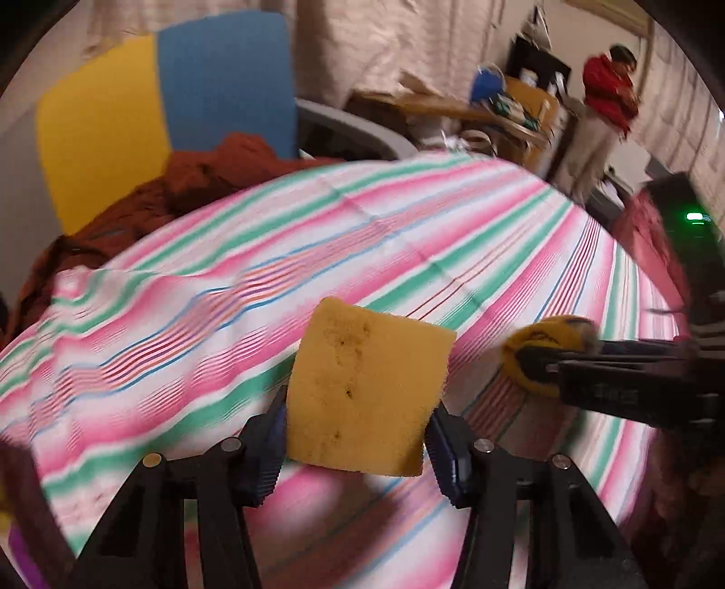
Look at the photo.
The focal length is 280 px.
viewer distance to the yellow sponge (cm)	9.9
the yellow sponge grip opening (cm)	5.5
distance from the yellow sponge located at (368, 391) to the striped cloth located at (408, 236) (cm)	19.3
